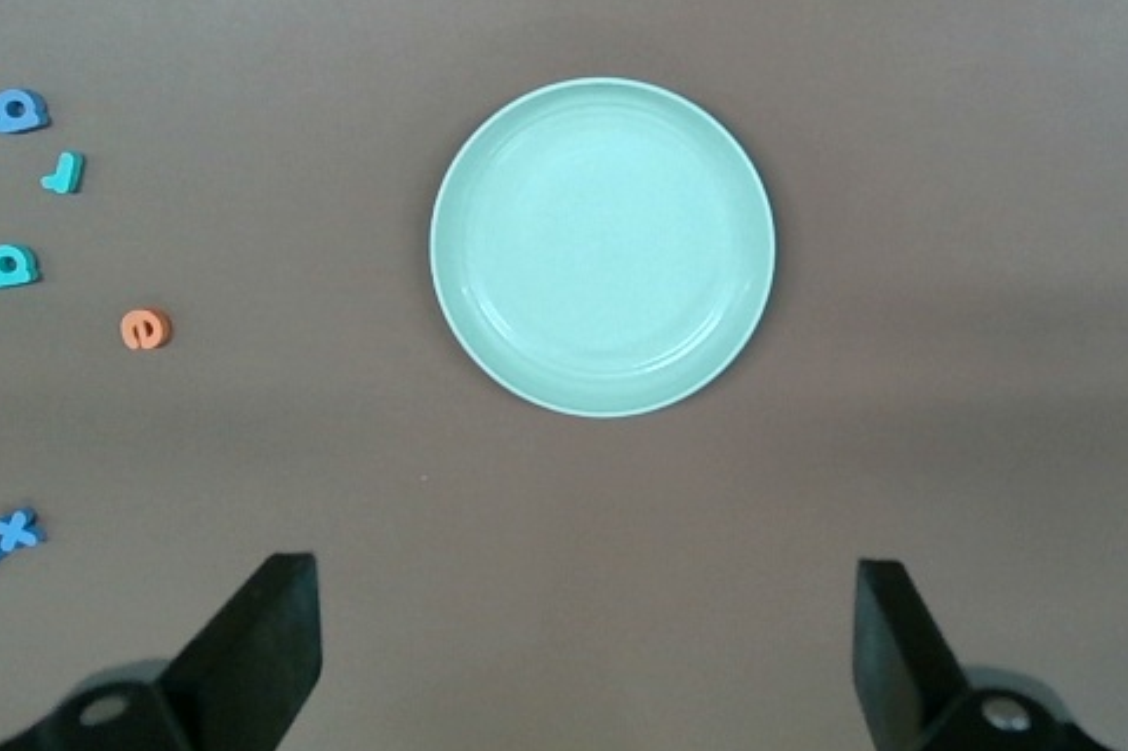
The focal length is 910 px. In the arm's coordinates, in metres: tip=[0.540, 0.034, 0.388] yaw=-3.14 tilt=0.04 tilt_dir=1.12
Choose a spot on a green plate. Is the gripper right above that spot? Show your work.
Green plate: at (599, 248)
Where the gripper would land: (641, 252)
Gap right in the image ≈ -0.025 m
Gap up in the image ≈ 0.003 m
Image right, in the arm's axes = (cos(yaw), sin(yaw)) = (cos(-3.14), sin(-3.14)) = (-1.000, -0.002)
Image up, in the arm's axes = (-sin(yaw), cos(yaw)) = (0.002, -1.000)
Move = gap right * image right + gap up * image up = -0.025 * (-1.000, -0.002) + 0.003 * (0.002, -1.000) = (0.025, -0.003) m
New position = tip + move = (0.540, 0.034) + (0.025, -0.003) = (0.565, 0.031) m
Length of the move = sqrt(0.025^2 + (-0.003)^2) = 0.025 m
Lined up (within 0.02 m)? 0.025 >= 0.02, so no
